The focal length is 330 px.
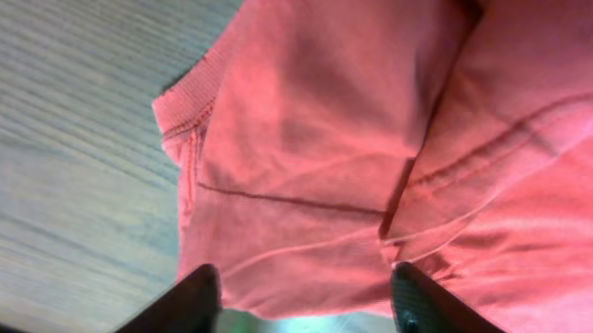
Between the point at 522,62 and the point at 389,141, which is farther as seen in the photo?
the point at 389,141

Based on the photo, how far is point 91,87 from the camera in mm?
142

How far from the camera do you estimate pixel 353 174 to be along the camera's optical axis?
0.445 ft

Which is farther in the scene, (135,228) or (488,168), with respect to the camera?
(135,228)

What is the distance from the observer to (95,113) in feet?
0.487

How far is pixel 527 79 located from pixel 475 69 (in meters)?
0.015

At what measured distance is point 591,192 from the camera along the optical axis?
12.4cm

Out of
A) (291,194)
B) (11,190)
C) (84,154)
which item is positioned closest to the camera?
(291,194)

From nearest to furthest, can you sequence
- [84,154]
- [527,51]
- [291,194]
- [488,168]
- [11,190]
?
[527,51] < [488,168] < [291,194] < [84,154] < [11,190]

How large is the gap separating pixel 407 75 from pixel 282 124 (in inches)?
1.85

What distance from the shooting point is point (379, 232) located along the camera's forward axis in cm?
14.9

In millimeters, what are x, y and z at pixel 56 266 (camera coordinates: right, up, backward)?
(-156, -65, -214)

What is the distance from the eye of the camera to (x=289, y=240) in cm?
15.1

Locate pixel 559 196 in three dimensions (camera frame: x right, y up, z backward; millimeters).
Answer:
(107, -12, -127)

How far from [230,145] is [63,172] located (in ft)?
0.333

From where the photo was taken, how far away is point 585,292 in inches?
6.21

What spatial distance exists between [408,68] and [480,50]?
0.069 ft

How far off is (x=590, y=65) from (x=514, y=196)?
5.8 cm

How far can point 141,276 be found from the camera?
0.679 feet

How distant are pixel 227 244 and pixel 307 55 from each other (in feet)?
0.308

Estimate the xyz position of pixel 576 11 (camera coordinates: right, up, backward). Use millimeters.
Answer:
(75, 42, -84)

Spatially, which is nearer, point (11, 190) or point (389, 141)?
point (389, 141)

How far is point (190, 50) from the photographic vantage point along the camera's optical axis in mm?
127
